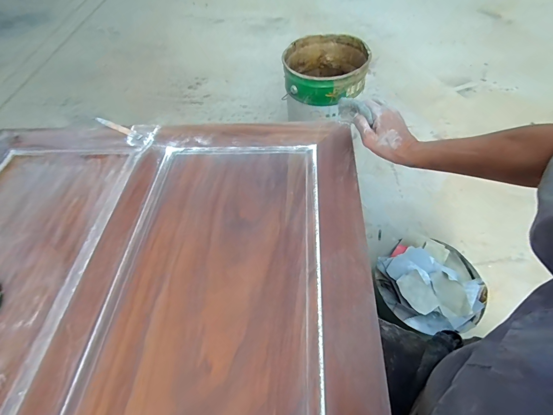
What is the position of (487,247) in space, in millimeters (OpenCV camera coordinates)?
(640, 122, 850)

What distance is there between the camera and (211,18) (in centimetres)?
213.2

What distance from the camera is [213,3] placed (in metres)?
2.106

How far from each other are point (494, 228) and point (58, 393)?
108.0 centimetres

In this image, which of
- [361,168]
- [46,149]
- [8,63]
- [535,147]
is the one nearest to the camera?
[535,147]

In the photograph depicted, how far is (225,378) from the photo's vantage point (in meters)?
0.368

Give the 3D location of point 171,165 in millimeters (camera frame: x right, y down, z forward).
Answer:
(-228, -92, 605)

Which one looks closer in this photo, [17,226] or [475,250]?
[17,226]

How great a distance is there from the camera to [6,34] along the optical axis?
182.3 centimetres

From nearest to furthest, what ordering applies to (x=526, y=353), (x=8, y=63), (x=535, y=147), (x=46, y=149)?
(x=526, y=353) → (x=535, y=147) → (x=46, y=149) → (x=8, y=63)

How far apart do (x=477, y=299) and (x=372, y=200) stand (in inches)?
17.42

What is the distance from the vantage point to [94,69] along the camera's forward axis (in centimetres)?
164.0

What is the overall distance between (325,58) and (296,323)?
3.229 feet

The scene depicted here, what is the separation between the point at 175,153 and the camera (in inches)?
24.62

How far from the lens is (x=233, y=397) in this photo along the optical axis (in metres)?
0.355

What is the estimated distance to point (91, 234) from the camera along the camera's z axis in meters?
0.515

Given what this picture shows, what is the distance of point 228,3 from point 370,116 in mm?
2200

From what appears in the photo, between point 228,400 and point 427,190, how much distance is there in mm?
904

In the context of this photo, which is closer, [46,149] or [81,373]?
[81,373]

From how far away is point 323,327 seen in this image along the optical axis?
15.79 inches

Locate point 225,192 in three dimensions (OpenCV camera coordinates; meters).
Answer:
(-0.099, -0.029, 0.539)

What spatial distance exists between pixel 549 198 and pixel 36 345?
2.206 ft

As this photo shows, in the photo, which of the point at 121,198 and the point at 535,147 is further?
the point at 121,198
